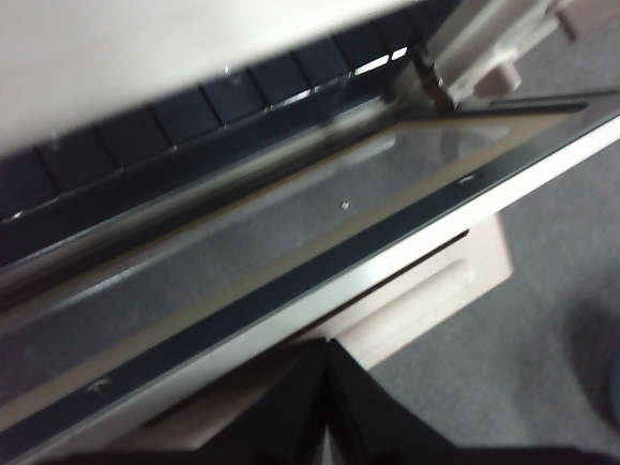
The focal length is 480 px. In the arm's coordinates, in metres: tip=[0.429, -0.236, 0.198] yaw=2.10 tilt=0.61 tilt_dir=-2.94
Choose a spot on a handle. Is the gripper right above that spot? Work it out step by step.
Handle: pixel (423, 299)
Spot straight below the gripper: (261, 369)
Error right in the picture ≈ 0.038 m
Error up in the picture ≈ 0.023 m
Picture right, in the arm's axes = (cos(yaw), sin(yaw)) = (cos(2.10), sin(2.10)) = (-0.505, 0.863)
Picture up, in the arm's axes = (-sin(yaw), cos(yaw)) = (-0.863, -0.505)
Move = error right × picture right + error up × picture up = 0.038 × (-0.505, 0.863) + 0.023 × (-0.863, -0.505) = (-0.039, 0.021) m
New position = tip + move = (0.429, -0.236) + (-0.039, 0.021) = (0.390, -0.215) m
Length of the move = √((-0.039)² + 0.021²) = 0.044 m
Lined up (within 0.02 m)? 0.044 ≥ 0.02, so no
